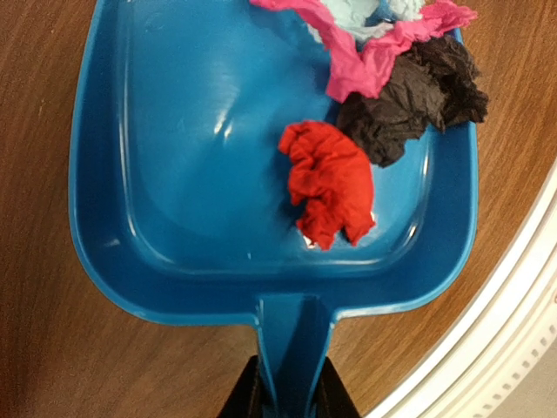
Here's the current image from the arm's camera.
**Question:** Tell me the distance between pixel [264, 87] and pixel [200, 135]. Use millimetres. Return JSON.
**Answer:** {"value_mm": 24}

**Question:** How far is pixel [255, 164] from where the picture was taken in millimetres? Return JSON.
**Answer:** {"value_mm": 87}

**Question:** Pixel [425, 393] further away than pixel [200, 135]? Return JSON.
**Answer:** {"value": true}

**Question:** From the camera, how far is pixel [264, 87] in millimetres? Return JSON.
**Answer:** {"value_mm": 84}

**Question:** What's the depth to pixel [273, 18] in millimetres? Return JSON.
**Answer:** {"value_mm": 80}

**Question:** Not the pixel distance, the real one: how far is pixel [425, 393] from pixel [273, 18] in millimetres? Return JSON.
**Answer:** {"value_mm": 203}

**Question:** Distance of pixel [311, 274] from the lens in millimetres? Return JSON.
**Answer:** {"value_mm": 92}

